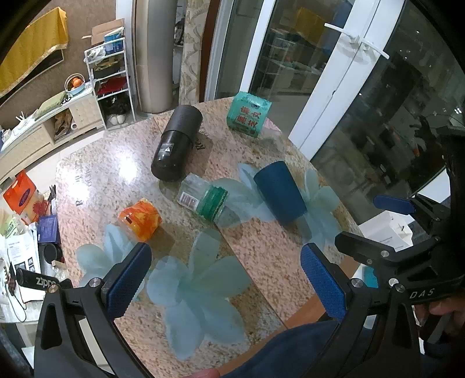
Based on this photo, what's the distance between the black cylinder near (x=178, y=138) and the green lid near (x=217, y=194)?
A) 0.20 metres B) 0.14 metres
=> B
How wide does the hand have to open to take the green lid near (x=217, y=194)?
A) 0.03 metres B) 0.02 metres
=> A
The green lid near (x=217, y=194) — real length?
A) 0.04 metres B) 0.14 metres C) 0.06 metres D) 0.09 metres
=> C
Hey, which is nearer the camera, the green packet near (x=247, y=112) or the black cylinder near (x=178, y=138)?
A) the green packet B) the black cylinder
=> B
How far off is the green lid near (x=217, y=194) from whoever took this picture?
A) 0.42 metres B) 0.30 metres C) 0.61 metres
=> B
